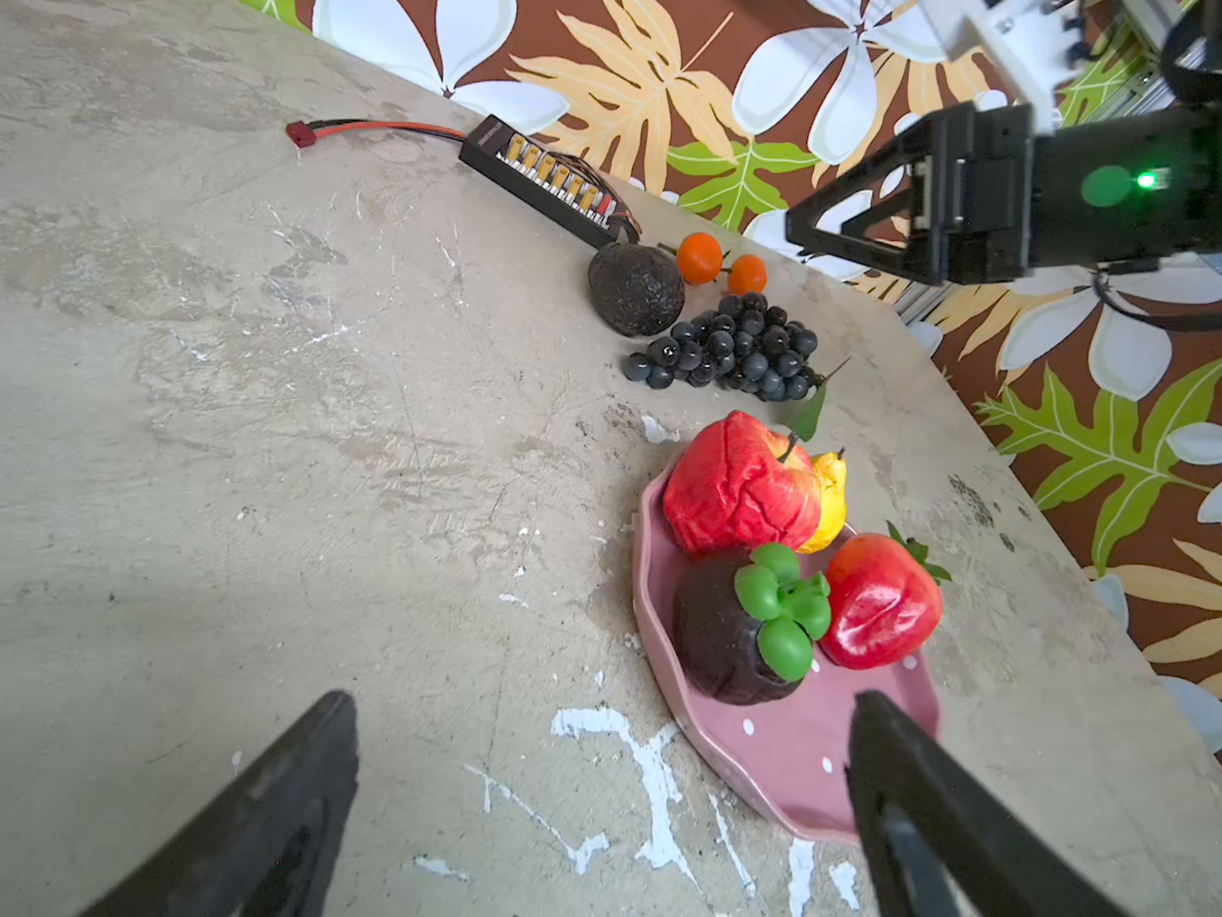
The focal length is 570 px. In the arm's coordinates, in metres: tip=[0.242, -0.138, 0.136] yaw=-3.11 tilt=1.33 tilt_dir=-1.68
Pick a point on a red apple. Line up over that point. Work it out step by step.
Red apple: at (745, 487)
Where the gripper would land: (390, 875)
Offset right in the picture: about 0.108 m
Offset up in the picture: about 0.133 m
Picture right, in the arm's axes = (cos(yaw), sin(yaw)) = (cos(-3.11), sin(-3.11)) = (-1.000, -0.032)
Picture up, in the arm's axes = (-sin(yaw), cos(yaw)) = (0.032, -1.000)
Move = offset right * picture right + offset up * picture up = 0.108 * (-1.000, -0.032) + 0.133 * (0.032, -1.000) = (-0.104, -0.136) m
Goal = tip + move = (0.242, -0.138) + (-0.104, -0.136) = (0.138, -0.274) m
Length of the move = sqrt((-0.104)^2 + (-0.136)^2) = 0.171 m
Already lined up (within 0.02 m)? 0.171 >= 0.02, so no
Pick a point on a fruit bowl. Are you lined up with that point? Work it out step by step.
Fruit bowl: at (773, 746)
Where the gripper would land: (390, 875)
Offset right in the picture: about 0.155 m
Offset up in the picture: about 0.054 m
Picture right, in the arm's axes = (cos(yaw), sin(yaw)) = (cos(-3.11), sin(-3.11)) = (-1.000, -0.032)
Picture up, in the arm's axes = (-sin(yaw), cos(yaw)) = (0.032, -1.000)
Move = offset right * picture right + offset up * picture up = 0.155 * (-1.000, -0.032) + 0.054 * (0.032, -1.000) = (-0.153, -0.059) m
Goal = tip + move = (0.242, -0.138) + (-0.153, -0.059) = (0.089, -0.197) m
Length of the move = sqrt((-0.153)^2 + (-0.059)^2) = 0.164 m
Lined up (within 0.02 m)? 0.164 >= 0.02, so no
